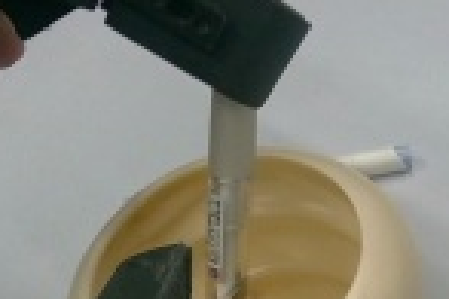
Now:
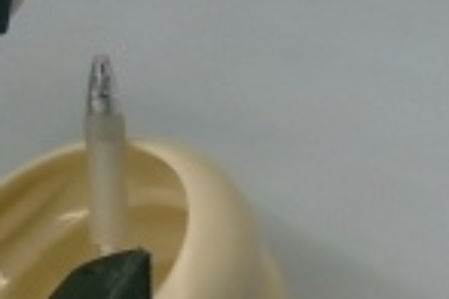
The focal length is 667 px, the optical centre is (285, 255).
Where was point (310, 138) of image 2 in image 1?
[423, 160]
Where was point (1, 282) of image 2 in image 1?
hidden
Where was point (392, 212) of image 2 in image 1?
out of view
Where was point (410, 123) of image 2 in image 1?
out of view
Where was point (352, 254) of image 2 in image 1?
out of view
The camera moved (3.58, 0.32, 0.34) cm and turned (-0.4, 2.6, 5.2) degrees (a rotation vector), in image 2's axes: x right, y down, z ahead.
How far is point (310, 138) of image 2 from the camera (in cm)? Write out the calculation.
Match in image 1: (423, 160)
Lens distortion: small
Corrected for the turn = (423, 160) rotated by (0.4, -2.6, -5.2) degrees = (383, 145)
Parallax in x = 383 - 310 = 73 px
Pixels from centre = 383 - 285 = 98 px
Depth = (focal length × move right - pixels from centre × move ahead) / parallax = (667 × 3.58 - 98 × 0.34) / 73 = (2387.86 - 33.32) / 73 = 2354.54 / 73 = 32.3 cm
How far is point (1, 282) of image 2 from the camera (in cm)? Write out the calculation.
Match in image 1: hidden, so can't triangulate
Depth by eye ≈ 21.1 cm
